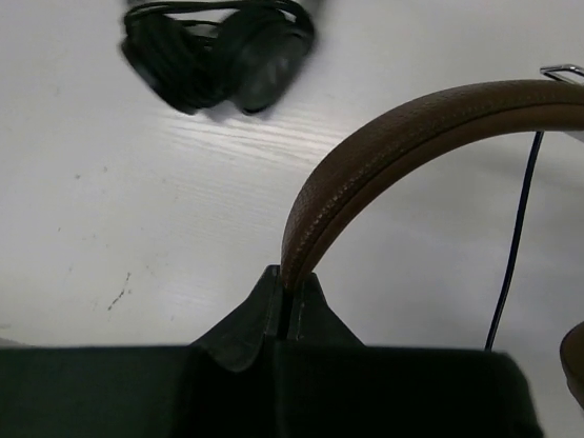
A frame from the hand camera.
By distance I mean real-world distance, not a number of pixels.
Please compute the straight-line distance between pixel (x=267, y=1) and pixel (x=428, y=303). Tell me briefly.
Around 9.6 in, point to point.

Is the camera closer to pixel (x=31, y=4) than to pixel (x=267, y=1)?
No

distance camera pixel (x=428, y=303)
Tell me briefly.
Looks like 12.6 in.

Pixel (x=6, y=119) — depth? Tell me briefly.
Depth: 13.8 in.

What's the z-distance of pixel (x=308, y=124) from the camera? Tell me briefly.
Somewhere near 12.5 in.

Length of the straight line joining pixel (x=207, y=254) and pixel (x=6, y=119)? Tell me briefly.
The distance is about 7.9 in.

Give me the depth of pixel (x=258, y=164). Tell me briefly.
Approximately 12.8 in.

